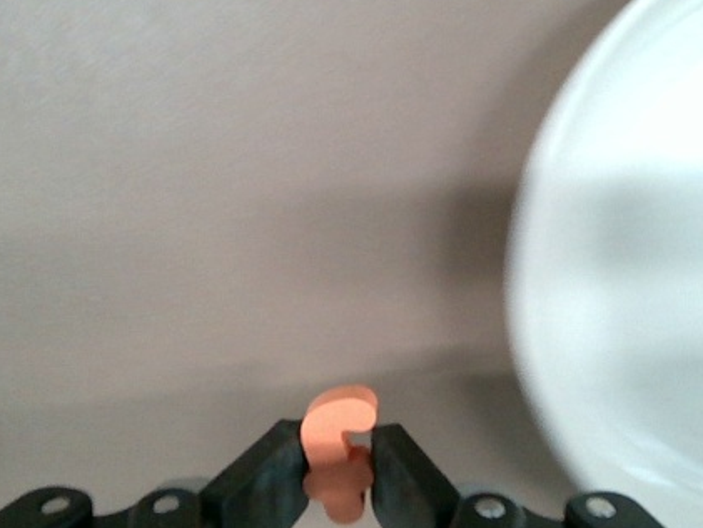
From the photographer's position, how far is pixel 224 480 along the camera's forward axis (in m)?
0.13

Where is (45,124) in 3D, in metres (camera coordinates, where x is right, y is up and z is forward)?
(-0.092, 0.042, 0.197)

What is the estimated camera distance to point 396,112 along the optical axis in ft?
0.63

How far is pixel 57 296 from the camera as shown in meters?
0.21

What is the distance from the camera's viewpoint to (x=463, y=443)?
0.21m

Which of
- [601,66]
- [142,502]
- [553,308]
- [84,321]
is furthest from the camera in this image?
[84,321]

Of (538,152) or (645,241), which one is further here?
(645,241)

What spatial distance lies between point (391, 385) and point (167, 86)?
0.378 feet

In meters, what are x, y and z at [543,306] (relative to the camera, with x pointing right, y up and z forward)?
(0.056, -0.012, 0.185)

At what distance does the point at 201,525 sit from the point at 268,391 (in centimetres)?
10.1

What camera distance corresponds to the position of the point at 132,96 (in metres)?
0.19

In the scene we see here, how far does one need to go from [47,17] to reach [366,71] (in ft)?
0.31

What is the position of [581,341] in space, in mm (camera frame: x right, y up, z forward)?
(70, -23, 193)

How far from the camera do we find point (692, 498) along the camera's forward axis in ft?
0.66

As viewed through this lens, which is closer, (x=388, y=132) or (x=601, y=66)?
(x=601, y=66)

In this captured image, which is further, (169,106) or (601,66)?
(169,106)

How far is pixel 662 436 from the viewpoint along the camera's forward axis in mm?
202

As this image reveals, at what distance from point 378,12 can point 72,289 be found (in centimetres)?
12.7

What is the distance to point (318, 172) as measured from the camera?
19.6 centimetres

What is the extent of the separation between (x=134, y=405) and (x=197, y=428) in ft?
0.07

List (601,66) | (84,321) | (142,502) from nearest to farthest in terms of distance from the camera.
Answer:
(142,502) → (601,66) → (84,321)

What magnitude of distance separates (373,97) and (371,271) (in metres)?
0.05

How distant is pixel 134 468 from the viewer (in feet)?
0.72
